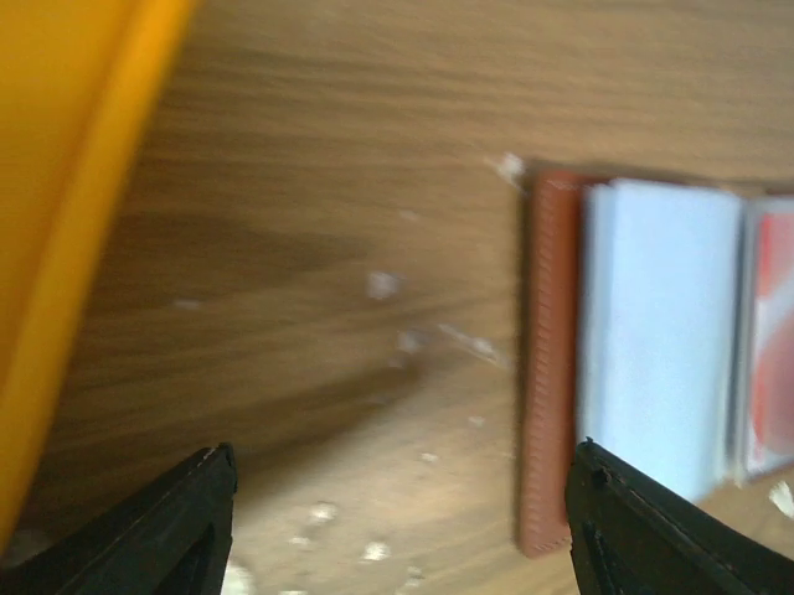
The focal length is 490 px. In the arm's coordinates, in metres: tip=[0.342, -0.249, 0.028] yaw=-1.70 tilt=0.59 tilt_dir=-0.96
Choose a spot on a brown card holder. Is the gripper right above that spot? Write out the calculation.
Brown card holder: pixel (555, 198)
Spot straight below the gripper: (365, 448)
Offset right in the image: about 0.053 m
Offset up in the image: about 0.058 m
Image right, in the arm's axes = (cos(yaw), sin(yaw)) = (cos(-1.70), sin(-1.70)) = (-0.129, -0.992)
Image up, in the arm's axes = (-sin(yaw), cos(yaw)) = (0.992, -0.129)
Move = offset right * image right + offset up * image up = 0.053 * (-0.129, -0.992) + 0.058 * (0.992, -0.129) = (0.051, -0.060) m
Target = tip + move = (0.342, -0.249) + (0.051, -0.060) = (0.393, -0.309) m
Length of the move = sqrt(0.051^2 + (-0.060)^2) = 0.079 m
Lined up (within 0.02 m)? 0.079 >= 0.02, so no
